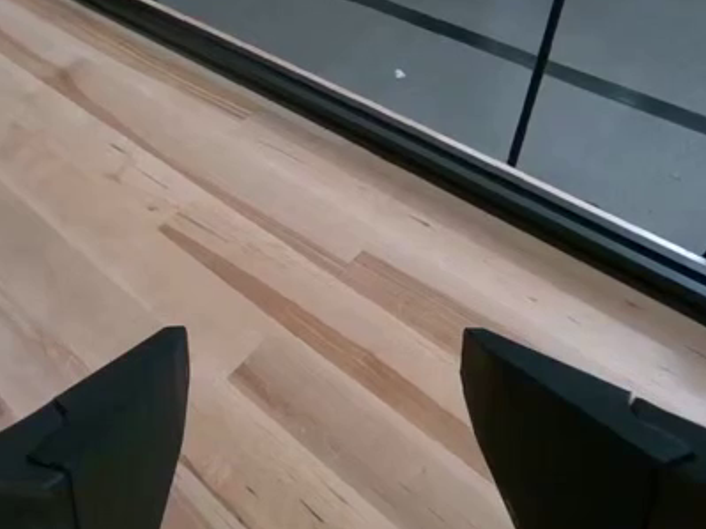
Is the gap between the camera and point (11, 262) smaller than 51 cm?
Yes.
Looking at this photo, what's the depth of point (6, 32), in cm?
50.8 cm.
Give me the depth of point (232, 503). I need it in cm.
27.1 cm.
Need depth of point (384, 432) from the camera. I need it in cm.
29.3 cm.
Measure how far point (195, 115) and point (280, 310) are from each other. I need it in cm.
19.1 cm.
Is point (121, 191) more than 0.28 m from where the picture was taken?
Yes.
